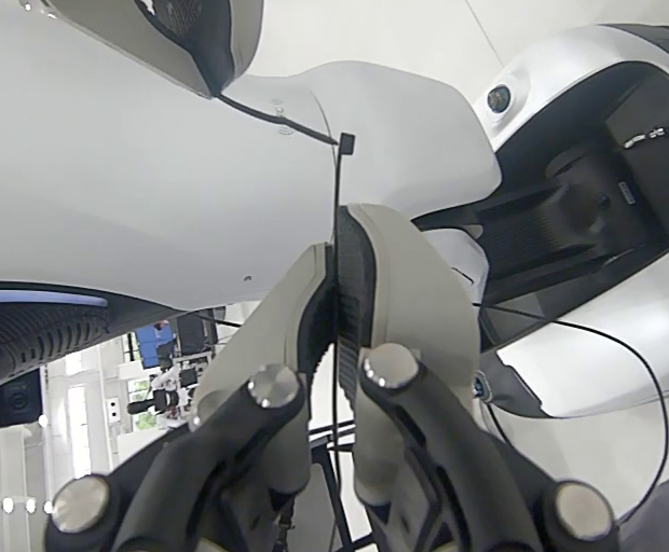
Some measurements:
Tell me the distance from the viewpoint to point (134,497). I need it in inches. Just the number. 2.9
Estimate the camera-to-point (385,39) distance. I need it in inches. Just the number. 71.8
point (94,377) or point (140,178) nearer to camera point (140,178)
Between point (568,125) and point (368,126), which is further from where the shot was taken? point (568,125)
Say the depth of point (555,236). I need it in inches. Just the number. 35.2
